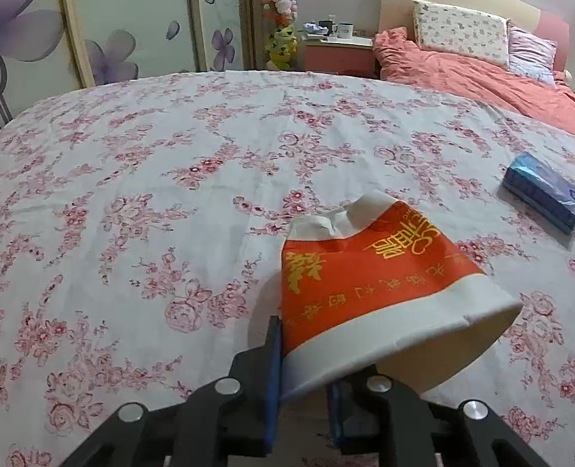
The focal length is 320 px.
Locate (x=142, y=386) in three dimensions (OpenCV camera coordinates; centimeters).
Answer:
(-6.4, 6.5, 11.5)

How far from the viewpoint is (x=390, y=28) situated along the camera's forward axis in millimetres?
1679

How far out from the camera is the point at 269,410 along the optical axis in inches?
2.63

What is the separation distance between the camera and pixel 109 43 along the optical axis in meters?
0.744

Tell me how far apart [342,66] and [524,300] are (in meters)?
1.934

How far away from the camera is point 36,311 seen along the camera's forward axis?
140mm

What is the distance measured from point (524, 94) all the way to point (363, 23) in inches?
45.45

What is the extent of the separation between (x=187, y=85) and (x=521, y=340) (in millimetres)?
426

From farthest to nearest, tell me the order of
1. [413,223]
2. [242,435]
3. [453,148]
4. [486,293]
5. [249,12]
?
[249,12], [453,148], [413,223], [486,293], [242,435]

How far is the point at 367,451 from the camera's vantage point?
6.1 cm

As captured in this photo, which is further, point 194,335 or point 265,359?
point 194,335

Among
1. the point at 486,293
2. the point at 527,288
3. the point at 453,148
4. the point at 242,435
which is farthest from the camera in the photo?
the point at 453,148

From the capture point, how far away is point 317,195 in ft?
0.653

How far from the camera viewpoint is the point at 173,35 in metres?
1.094

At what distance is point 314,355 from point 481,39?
7.258ft

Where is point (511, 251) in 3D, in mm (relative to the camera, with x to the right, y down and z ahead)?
(140, 10, 162)

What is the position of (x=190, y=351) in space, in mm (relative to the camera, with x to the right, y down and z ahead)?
(-43, 51, 128)

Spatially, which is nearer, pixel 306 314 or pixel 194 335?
pixel 306 314

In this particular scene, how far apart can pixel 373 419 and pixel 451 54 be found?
203.4 cm

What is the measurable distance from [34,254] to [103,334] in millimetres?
104

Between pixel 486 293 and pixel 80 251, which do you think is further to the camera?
pixel 80 251

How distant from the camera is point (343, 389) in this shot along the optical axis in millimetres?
75

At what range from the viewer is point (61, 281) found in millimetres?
155
